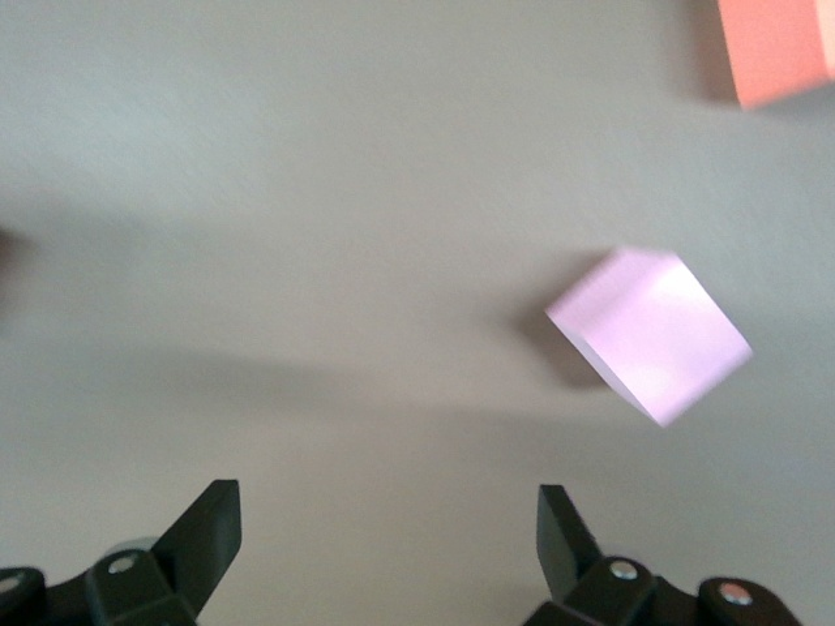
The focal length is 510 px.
The left/right displacement of the pink block at (639, 316) relative to the tool tip is 0.12 m right.
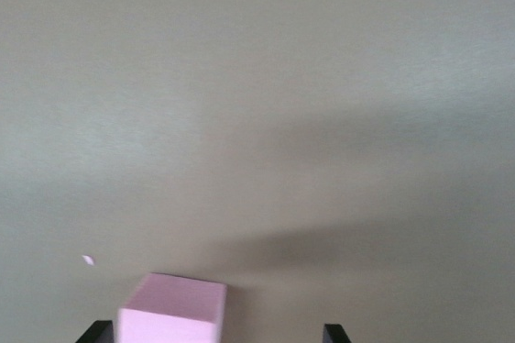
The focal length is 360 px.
The left/right displacement of the pink block relative to the tool tip is 0.03 m left.
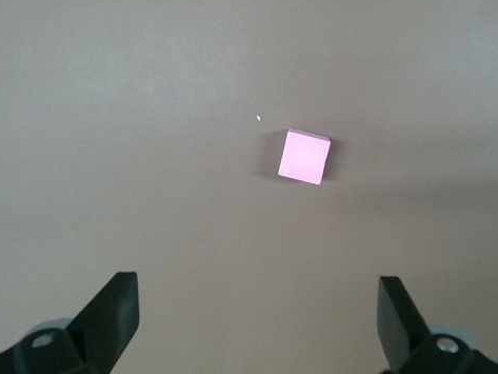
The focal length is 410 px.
The left/right displacement of the pink block at (305, 151) relative to the tool tip is 0.04 m right.
